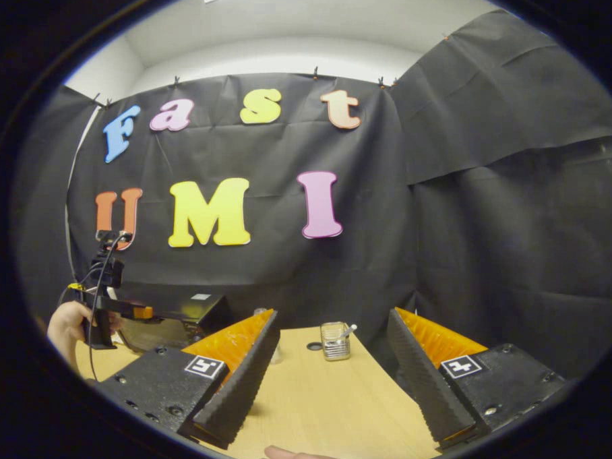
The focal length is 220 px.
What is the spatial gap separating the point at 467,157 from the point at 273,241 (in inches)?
31.86

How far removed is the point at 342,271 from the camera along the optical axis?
876 millimetres

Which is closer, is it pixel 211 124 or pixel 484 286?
pixel 484 286

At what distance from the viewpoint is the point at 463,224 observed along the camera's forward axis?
1.919 ft

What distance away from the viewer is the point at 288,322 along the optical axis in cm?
84.7

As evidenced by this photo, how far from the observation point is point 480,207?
0.503 meters

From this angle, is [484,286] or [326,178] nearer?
[484,286]

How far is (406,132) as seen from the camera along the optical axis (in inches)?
34.87

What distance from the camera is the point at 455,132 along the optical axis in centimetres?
57.3

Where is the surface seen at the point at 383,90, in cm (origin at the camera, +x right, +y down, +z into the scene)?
(43.1, -94.9, 98.7)

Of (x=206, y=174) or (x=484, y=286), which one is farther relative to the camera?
(x=206, y=174)

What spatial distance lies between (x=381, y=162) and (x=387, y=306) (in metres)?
0.737

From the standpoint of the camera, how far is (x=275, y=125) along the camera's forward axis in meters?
0.918

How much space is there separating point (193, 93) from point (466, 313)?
1665 millimetres

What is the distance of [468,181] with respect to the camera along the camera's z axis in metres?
0.550

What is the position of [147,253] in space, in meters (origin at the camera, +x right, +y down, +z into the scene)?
(-0.706, 0.116, 0.762)

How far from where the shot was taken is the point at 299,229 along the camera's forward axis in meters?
0.881

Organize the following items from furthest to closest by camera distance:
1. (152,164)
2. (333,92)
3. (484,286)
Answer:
(333,92) > (152,164) > (484,286)

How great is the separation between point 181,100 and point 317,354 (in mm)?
1402

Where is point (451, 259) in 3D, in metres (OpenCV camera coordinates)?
(0.514, 0.125, 0.639)

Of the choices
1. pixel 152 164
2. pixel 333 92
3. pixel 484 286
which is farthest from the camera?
pixel 333 92

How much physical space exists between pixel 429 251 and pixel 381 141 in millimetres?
630

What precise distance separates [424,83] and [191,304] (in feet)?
4.434
